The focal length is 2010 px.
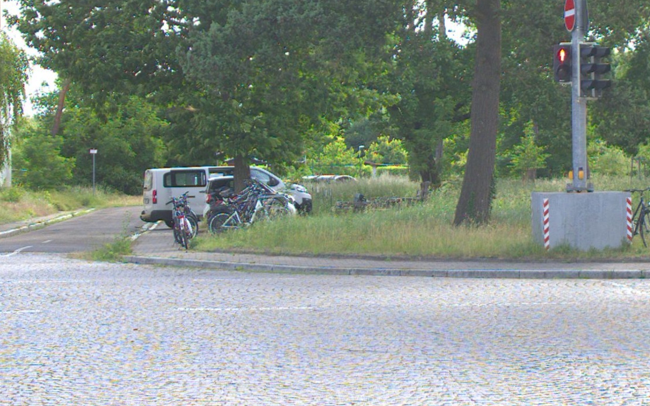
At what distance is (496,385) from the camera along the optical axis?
46.9 ft

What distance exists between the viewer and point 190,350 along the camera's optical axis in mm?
17098

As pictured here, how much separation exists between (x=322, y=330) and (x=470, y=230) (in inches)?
762

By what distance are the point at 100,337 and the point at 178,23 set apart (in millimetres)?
33459

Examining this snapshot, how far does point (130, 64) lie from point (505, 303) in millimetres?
29260

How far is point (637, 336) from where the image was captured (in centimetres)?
1827

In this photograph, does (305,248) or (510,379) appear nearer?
(510,379)

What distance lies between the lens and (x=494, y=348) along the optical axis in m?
17.2

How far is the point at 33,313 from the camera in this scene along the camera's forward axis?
2175 cm

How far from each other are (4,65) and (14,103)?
122 centimetres

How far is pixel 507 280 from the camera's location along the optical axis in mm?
26555

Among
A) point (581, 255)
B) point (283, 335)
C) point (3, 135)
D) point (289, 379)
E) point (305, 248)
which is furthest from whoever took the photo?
point (3, 135)

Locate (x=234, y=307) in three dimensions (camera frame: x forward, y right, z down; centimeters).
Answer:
(2250, -102, 117)

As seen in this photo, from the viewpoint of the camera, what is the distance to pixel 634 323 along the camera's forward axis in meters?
19.6

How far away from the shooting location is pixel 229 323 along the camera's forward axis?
790 inches

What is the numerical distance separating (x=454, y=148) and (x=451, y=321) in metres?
52.5

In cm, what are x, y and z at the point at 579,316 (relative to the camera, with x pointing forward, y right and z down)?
(2047, 260, 115)

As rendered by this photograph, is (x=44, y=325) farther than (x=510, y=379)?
Yes

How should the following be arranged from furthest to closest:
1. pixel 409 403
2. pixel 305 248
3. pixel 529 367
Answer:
pixel 305 248 → pixel 529 367 → pixel 409 403

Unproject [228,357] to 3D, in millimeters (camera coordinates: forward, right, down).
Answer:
(16615, -797, 1267)

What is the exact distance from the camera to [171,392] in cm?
1362

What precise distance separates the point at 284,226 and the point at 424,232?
3.07 meters

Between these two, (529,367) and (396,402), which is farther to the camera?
(529,367)
